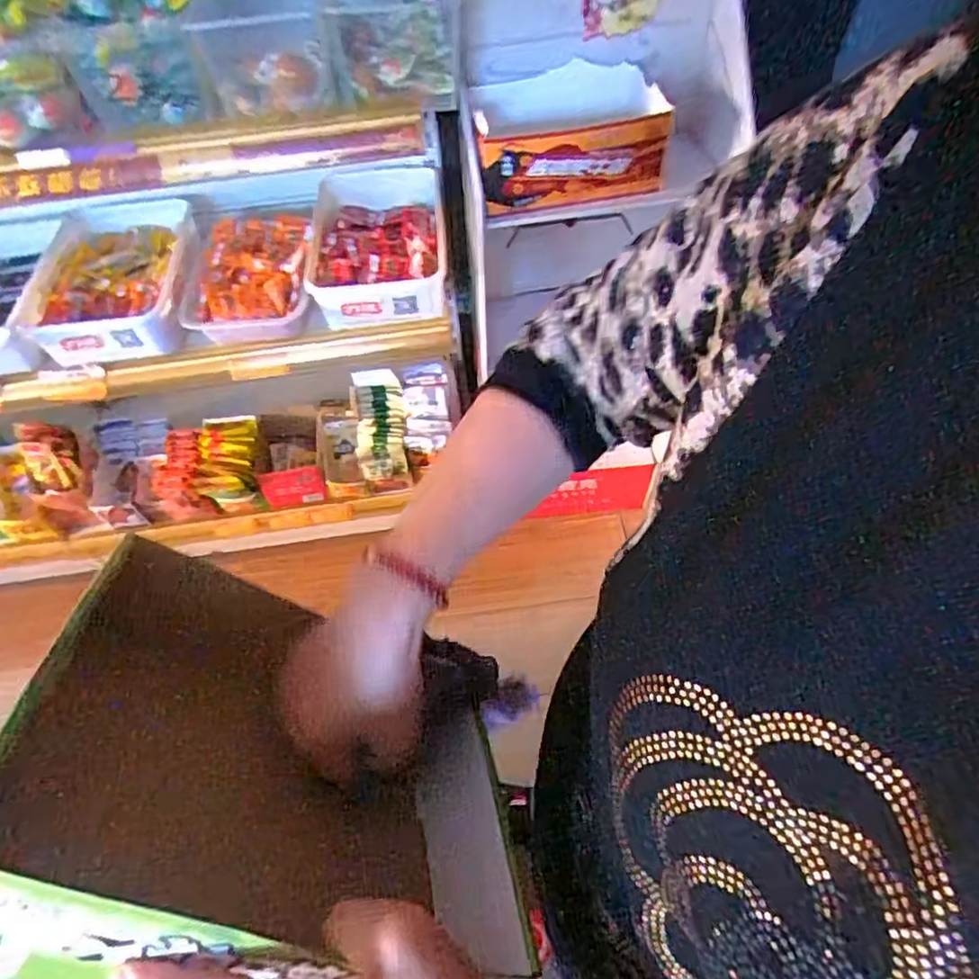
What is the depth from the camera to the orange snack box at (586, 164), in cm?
85.9
